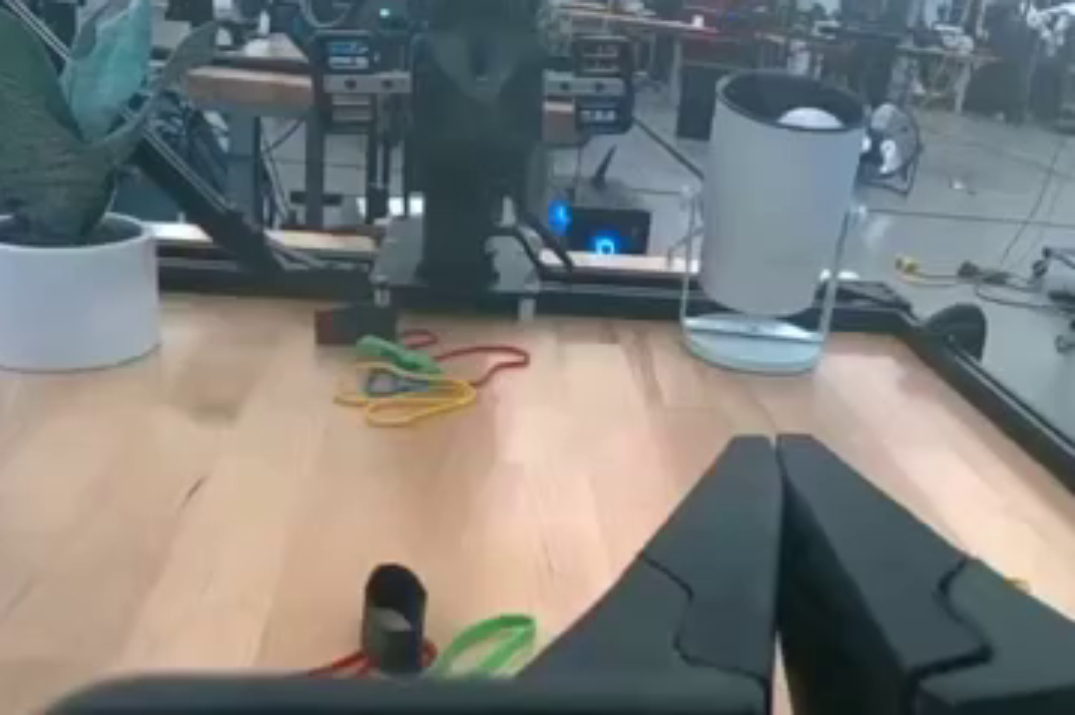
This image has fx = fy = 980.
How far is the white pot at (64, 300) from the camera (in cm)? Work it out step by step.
Real size ≈ 7.0 cm
Edges: (61, 251), (63, 370)
Size in the image = sqrt((63 - 61)^2 + (370 - 251)^2) = 119 px
Depth = focal length * real size / size in the image = 980 * 7.0 / 119 = 57.6 cm
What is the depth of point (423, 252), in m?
0.72
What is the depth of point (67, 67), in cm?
51.5
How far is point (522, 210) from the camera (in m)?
0.72
